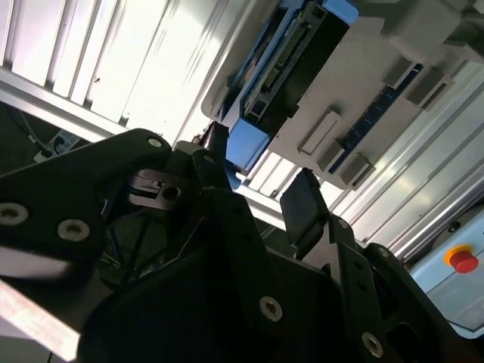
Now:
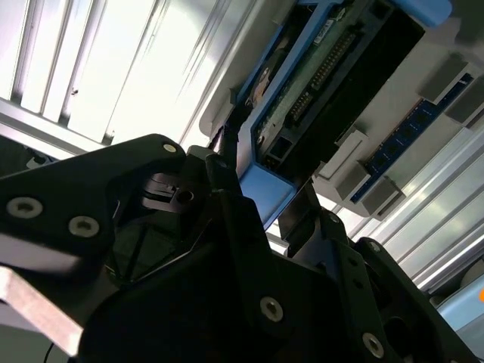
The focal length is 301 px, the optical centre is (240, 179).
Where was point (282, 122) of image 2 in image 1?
[259, 89]
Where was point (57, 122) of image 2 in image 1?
[82, 105]
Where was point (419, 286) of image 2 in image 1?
[395, 255]
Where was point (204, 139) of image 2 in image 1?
[205, 120]
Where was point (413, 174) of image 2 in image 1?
[383, 151]
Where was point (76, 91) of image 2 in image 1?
[98, 79]
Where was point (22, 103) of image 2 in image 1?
[54, 89]
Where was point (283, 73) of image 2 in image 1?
[263, 58]
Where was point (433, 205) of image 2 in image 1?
[402, 180]
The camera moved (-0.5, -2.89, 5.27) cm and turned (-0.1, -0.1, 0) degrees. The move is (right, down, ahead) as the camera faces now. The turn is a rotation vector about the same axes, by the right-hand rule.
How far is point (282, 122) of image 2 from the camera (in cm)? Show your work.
Same point in image 1: (259, 89)
Lens distortion: small
With the camera's turn undone = (259, 89) rotated by (0.1, 0.1, 0) degrees = (260, 88)
Disparity in y = 88 − 122 = -34 px
Pixels from centre = 88 − 179 = -91 px
Depth = (focal length × move down − pixels from centre × move ahead) ÷ disparity = (301 × (-2.89) − (-91) × 5.27) ÷ (-34) = (-869.89 − (-479.57)) ÷ (-34) = -390.32 ÷ (-34) = 11.5 cm
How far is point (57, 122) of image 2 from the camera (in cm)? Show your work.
Same point in image 1: (82, 105)
Lens distortion: small
With the camera's turn undone = (82, 105) rotated by (0.1, 0.1, 0) degrees = (83, 105)
Disparity in x = 83 − 57 = 26 px
Pixels from centre = 83 − 240 = -157 px
Depth = (focal length × move right − pixels from centre × move ahead) ÷ disparity = (301 × (-0.5) − (-157) × 5.27) ÷ 26 = (-150.5 − (-827.39)) ÷ 26 = 676.89 ÷ 26 = 26.0 cm
